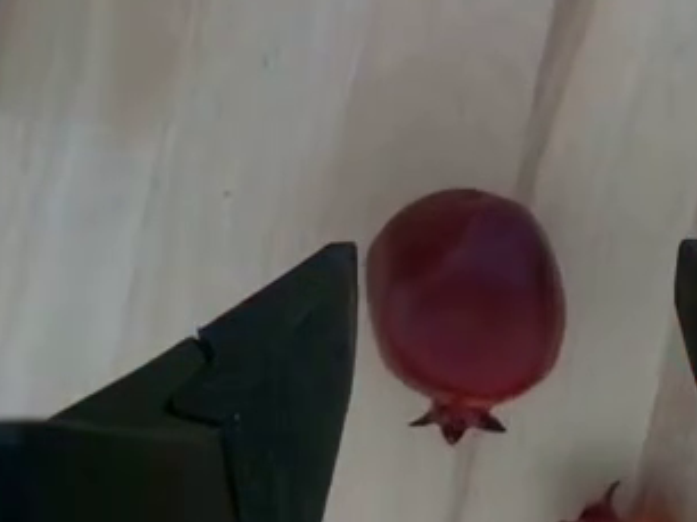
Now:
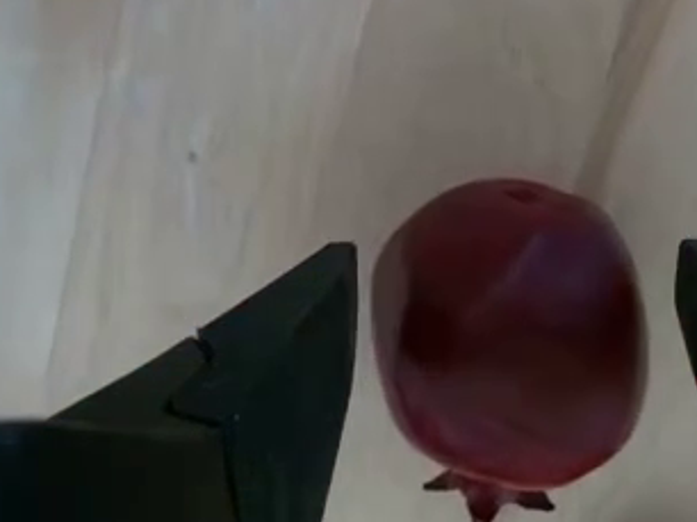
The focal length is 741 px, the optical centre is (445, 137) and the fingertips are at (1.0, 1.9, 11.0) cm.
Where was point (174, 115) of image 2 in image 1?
[212, 164]
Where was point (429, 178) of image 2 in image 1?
[403, 196]
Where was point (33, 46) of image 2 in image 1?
[106, 122]
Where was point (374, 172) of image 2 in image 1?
[362, 194]
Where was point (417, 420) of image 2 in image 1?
[402, 356]
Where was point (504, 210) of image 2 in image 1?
[455, 205]
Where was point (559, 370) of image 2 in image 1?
[495, 306]
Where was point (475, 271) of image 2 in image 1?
[436, 244]
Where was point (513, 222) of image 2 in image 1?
[461, 211]
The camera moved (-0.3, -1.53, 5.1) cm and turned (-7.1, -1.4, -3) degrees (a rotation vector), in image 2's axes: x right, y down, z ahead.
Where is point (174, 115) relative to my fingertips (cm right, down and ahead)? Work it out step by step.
In image 1: (212, 164)
Lens distortion: small
Corrected for the turn = (212, 164) rotated by (7.1, 1.4, 3) degrees = (232, 60)
Disparity in x = 232 - 174 = 58 px
Pixels from centre = 232 - 445 = -213 px
Depth = (focal length * move right - pixels from centre * move ahead) / disparity = (741 * (-0.3) - (-213) * 5.1) / 58 = (-222.3 - (-1086.3)) / 58 = 864 / 58 = 14.9 cm
Right of the camera = (x - centre x) * depth / focal length = (174 - 445) * 14.9 / 741 = -5.4 cm
Down from the camera = (y - centre y) * depth / focal length = (115 - 137) * 14.9 / 741 = -0.4 cm
Offset = (right, down, depth) - fingertips = (-5.4, -0.4, 14.9) - (1.0, 1.9, 11.0) = (-6.4, -2.3, 3.9) cm
Between the fingers? no
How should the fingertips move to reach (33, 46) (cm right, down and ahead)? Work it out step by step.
In image 1: (106, 122)
Lens distortion: small
Corrected for the turn = (106, 122) rotated by (7.1, 1.4, 3) degrees = (128, 13)
Disparity in x = 128 - 33 = 95 px
Pixels from centre = 128 - 445 = -317 px
Depth = (focal length * move right - pixels from centre * move ahead) / disparity = (741 * (-0.3) - (-317) * 5.1) / 95 = (-222.3 - (-1616.7)) / 95 = 1394.4 / 95 = 14.7 cm
Right of the camera = (x - centre x) * depth / focal length = (33 - 445) * 14.7 / 741 = -8.2 cm
Down from the camera = (y - centre y) * depth / focal length = (46 - 137) * 14.7 / 741 = -1.8 cm
Offset = (right, down, depth) - fingertips = (-8.2, -1.8, 14.7) - (1.0, 1.9, 11.0) = (-9.2, -3.7, 3.7) cm
Between the fingers? no
